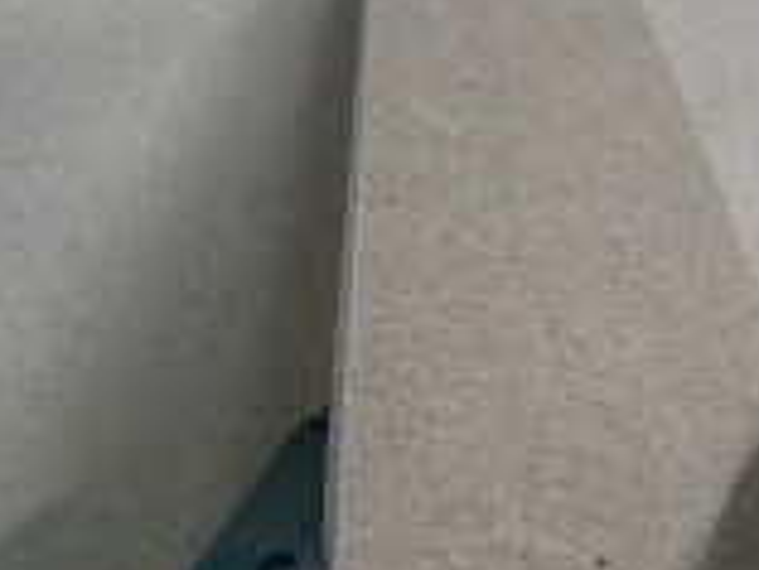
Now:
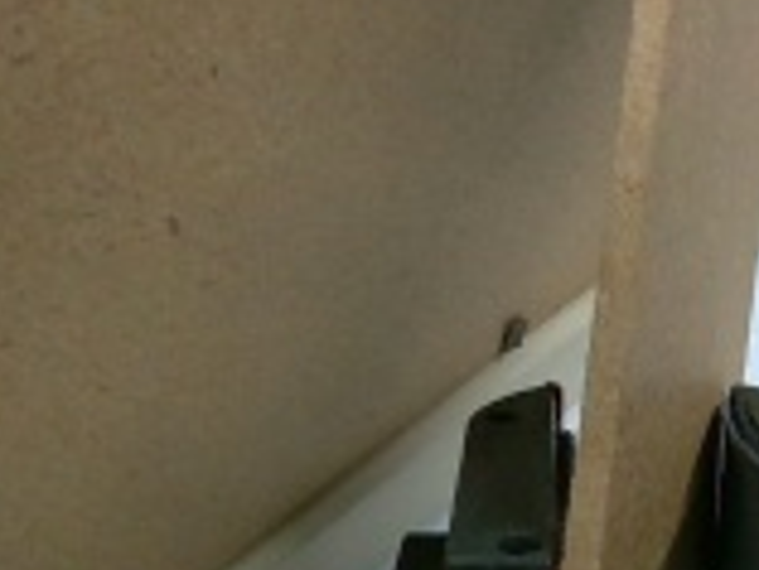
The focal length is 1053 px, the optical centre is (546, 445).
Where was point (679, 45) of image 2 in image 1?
moved
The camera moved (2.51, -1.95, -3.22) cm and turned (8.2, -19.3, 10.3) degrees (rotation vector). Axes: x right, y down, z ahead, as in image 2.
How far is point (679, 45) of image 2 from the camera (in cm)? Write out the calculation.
In image 1: it moved, so can't triangulate
Depth ~ 7.4 cm
